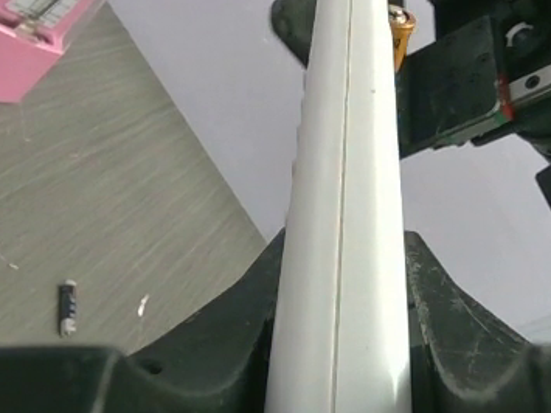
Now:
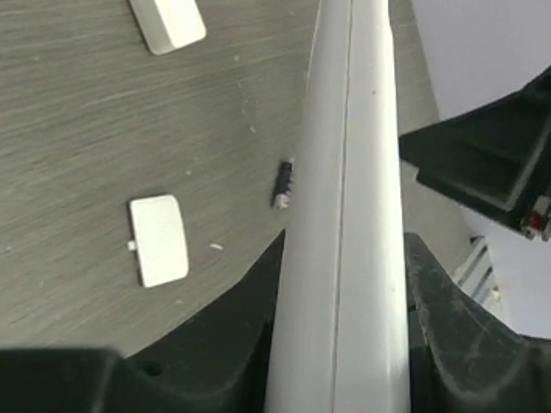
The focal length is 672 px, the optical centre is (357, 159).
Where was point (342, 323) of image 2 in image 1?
moved
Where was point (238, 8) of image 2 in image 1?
out of view
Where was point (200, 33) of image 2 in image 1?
out of view
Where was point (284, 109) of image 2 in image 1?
[47, 235]
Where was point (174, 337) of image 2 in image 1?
on the gripper
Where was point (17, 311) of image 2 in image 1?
out of view
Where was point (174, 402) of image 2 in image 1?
on the gripper
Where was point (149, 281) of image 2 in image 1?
out of view
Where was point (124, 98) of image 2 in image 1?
out of view
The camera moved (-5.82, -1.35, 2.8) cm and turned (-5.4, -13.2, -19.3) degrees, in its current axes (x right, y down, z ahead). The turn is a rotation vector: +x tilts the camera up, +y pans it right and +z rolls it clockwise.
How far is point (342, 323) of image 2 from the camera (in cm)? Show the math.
Same point in image 1: it moved, so can't triangulate
Depth by eye ≈ 7.9 cm
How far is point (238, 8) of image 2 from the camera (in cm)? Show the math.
Same point in image 1: out of view, so can't triangulate
Depth by eye ≈ 49.4 cm
